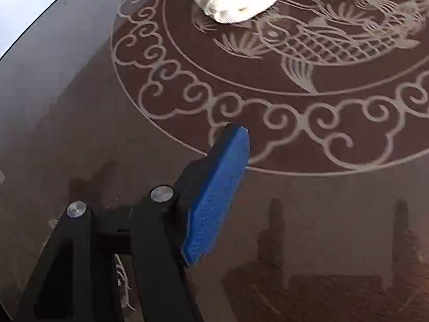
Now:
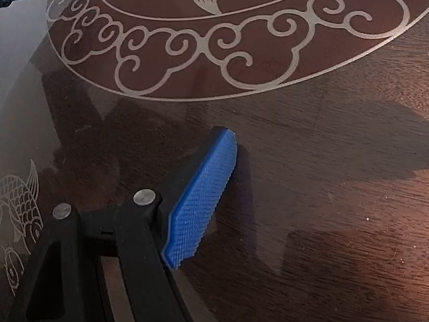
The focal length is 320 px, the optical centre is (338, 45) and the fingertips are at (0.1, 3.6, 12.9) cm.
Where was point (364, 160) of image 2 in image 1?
out of view
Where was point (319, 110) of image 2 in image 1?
[410, 188]
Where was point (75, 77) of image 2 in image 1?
[159, 132]
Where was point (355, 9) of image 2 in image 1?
out of view
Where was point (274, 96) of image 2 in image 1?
[373, 175]
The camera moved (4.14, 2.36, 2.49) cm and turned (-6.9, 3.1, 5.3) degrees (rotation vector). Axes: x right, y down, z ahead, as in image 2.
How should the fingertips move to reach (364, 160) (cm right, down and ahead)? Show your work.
Same point in image 1: out of view, so can't triangulate
Depth by eye ~ 11.4 cm
Right of the camera ~ 1.0 cm
Down from the camera ~ 4.3 cm
Offset = (right, down, depth) - fingertips = (1.0, 4.3, 11.4) - (0.1, 3.6, 12.9) = (0.9, 0.7, -1.5) cm
Would closing now pinch that exact spot? yes
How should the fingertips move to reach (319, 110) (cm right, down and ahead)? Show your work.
Same point in image 1: (410, 188)
Lens distortion: too large to triangulate
Depth by eye ~ 12.7 cm
Right of the camera = (x - centre x) * depth / focal length = (319 - 338) * 12.7 / 320 = -0.8 cm
Down from the camera = (y - centre y) * depth / focal length = (110 - 45) * 12.7 / 320 = 2.6 cm
Offset = (right, down, depth) - fingertips = (-0.8, 2.6, 12.7) - (0.1, 3.6, 12.9) = (-0.9, -1.0, -0.2) cm
Would closing now pinch that exact spot? maybe
